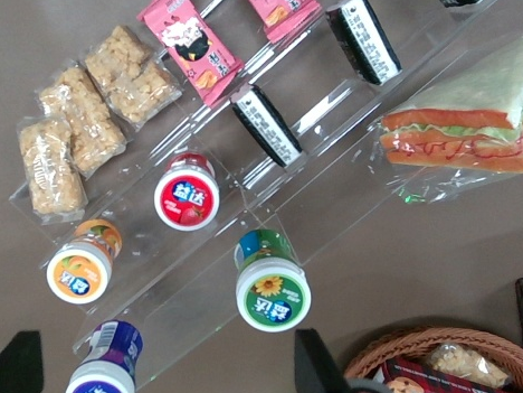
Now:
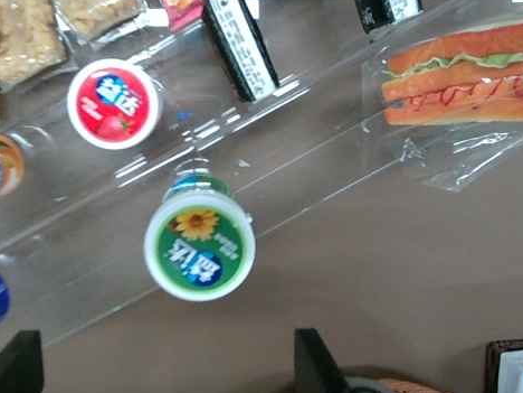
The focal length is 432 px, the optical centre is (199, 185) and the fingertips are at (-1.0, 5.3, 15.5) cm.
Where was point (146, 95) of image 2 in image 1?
[209, 189]
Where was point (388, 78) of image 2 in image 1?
[383, 132]
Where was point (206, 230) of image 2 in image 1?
[276, 288]
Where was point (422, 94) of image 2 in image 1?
[410, 145]
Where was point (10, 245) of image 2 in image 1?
[132, 303]
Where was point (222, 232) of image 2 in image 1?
[287, 287]
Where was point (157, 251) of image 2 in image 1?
[246, 306]
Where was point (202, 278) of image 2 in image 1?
[280, 317]
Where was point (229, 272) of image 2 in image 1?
[296, 310]
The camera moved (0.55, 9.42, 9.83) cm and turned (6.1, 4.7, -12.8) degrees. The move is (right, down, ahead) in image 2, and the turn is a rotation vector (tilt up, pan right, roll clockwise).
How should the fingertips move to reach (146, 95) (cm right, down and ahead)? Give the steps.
In image 1: (209, 189)
Lens distortion: small
Corrected for the turn = (209, 189) rotated by (-6.1, -4.7, 12.8) degrees = (167, 233)
Shift in y = 233 − 95 = 138 px
Pixels from centre = 233 − 185 = 48 px
Depth = (focal length × move down − pixels from centre × move ahead) / shift = (432 × 9.42 − 48 × 9.83) / 138 = (4069.44 − 471.84) / 138 = 3597.6 / 138 = 26.1 cm
Right of the camera = (x − centre x) × depth / focal length = (146 − 199) × 26.1 / 432 = -3.2 cm
Down from the camera = (y − centre y) × depth / focal length = (95 − 185) × 26.1 / 432 = -5.4 cm
Offset = (right, down, depth) − fingertips = (-3.2, -5.4, 26.1) − (-1.0, 5.3, 15.5) = (-2.2, -10.7, 10.6) cm
Would closing now pinch that exact spot? no
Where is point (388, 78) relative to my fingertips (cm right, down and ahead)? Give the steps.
In image 1: (383, 132)
Lens distortion: small
Corrected for the turn = (383, 132) rotated by (-6.1, -4.7, 12.8) degrees = (344, 216)
Shift in y = 216 − 78 = 138 px
Pixels from centre = 216 − 185 = 31 px
Depth = (focal length × move down − pixels from centre × move ahead) / shift = (432 × 9.42 − 31 × 9.83) / 138 = (4069.44 − 304.73) / 138 = 3764.71 / 138 = 27.3 cm
Right of the camera = (x − centre x) × depth / focal length = (388 − 199) × 27.3 / 432 = 11.9 cm
Down from the camera = (y − centre y) × depth / focal length = (78 − 185) × 27.3 / 432 = -6.8 cm
Offset = (right, down, depth) − fingertips = (11.9, -6.8, 27.3) − (-1.0, 5.3, 15.5) = (12.9, -12.1, 11.8) cm
Would closing now pinch that exact spot? no
